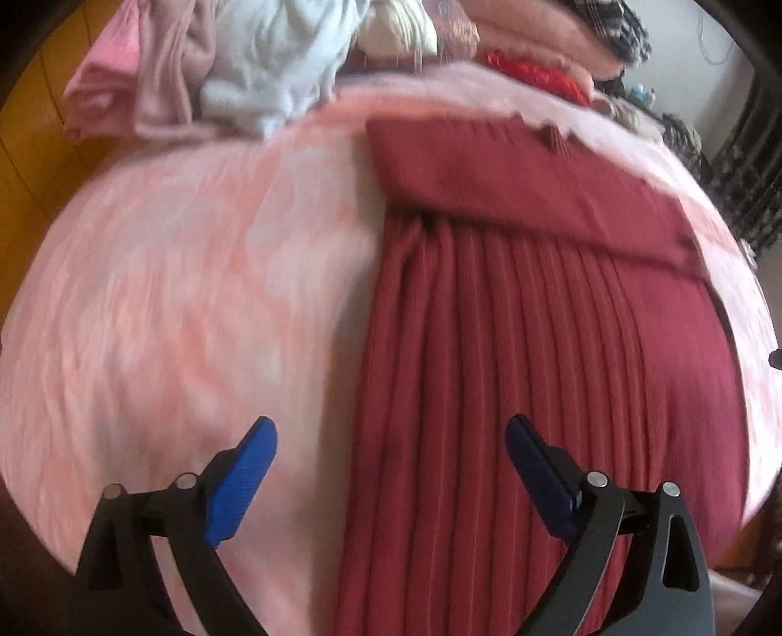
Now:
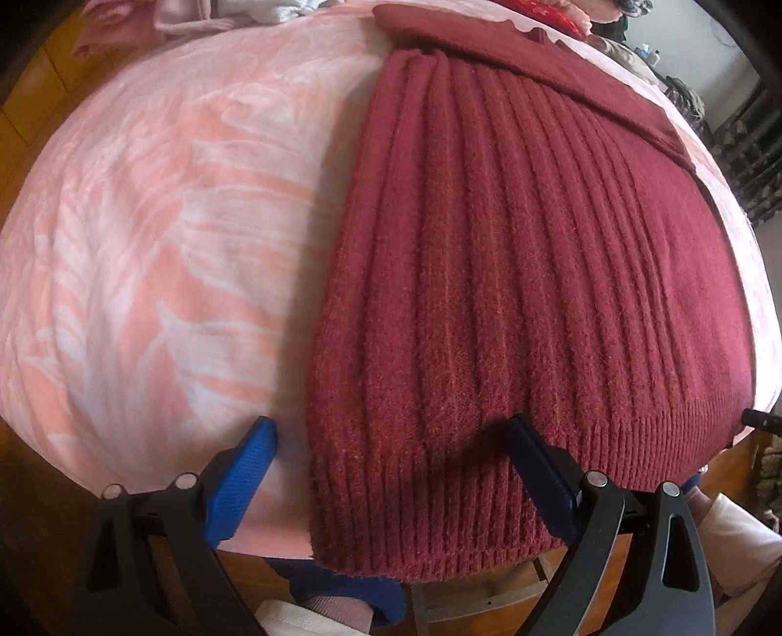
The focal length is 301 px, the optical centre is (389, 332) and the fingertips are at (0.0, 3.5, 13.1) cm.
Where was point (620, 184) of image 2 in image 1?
[626, 361]
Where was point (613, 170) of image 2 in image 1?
[620, 343]
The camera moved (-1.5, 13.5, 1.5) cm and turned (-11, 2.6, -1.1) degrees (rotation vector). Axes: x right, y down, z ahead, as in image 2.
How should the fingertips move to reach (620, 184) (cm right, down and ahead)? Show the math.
In image 1: (626, 361)
Lens distortion: too large to triangulate
Depth ≈ 16.6 cm
Right of the camera ≈ 18.6 cm
Down from the camera ≈ -12.0 cm
Offset = (right, down, depth) − fingertips = (18.6, -12.0, 16.6) − (0.0, 3.5, 13.1) = (18.6, -15.5, 3.5) cm
Would closing now pinch that exact spot? no
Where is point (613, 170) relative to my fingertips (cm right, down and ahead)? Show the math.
In image 1: (620, 343)
Lens distortion: too large to triangulate
Depth ≈ 16.9 cm
Right of the camera ≈ 18.4 cm
Down from the camera ≈ -13.4 cm
Offset = (right, down, depth) − fingertips = (18.4, -13.4, 16.9) − (0.0, 3.5, 13.1) = (18.4, -16.9, 3.8) cm
Would closing now pinch that exact spot? no
